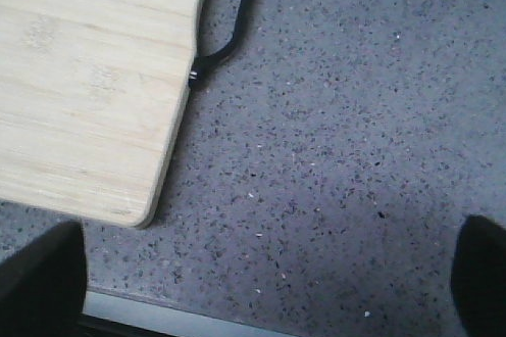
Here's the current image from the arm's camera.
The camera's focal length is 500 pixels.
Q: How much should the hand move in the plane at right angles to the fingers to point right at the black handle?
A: The offset is 39 mm left and 2 mm up.
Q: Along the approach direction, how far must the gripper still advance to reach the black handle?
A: It's 175 mm.
